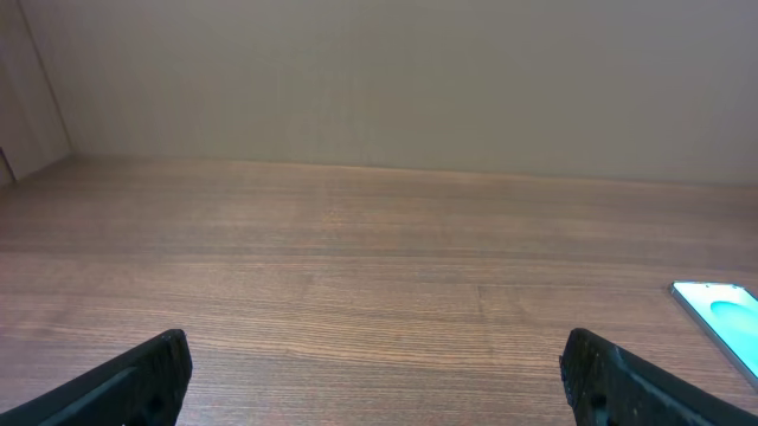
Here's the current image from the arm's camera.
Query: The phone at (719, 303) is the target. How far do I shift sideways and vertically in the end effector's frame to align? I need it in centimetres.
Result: Shift 32.2 centimetres right and 16.2 centimetres down.
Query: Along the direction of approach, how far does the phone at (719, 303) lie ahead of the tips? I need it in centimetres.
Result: Roughly 21.7 centimetres.
